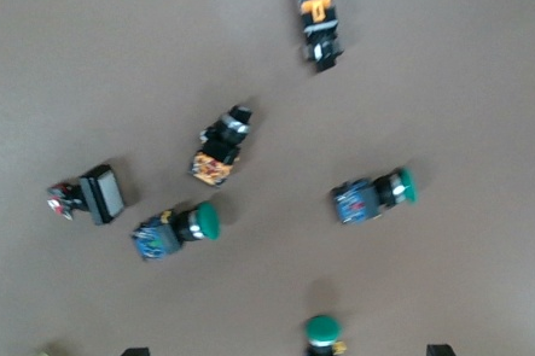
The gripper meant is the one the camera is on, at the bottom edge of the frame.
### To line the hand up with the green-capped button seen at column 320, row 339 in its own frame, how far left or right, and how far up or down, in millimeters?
14 right, then 148 down

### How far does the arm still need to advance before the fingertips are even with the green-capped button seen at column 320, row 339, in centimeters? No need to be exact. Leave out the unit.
33

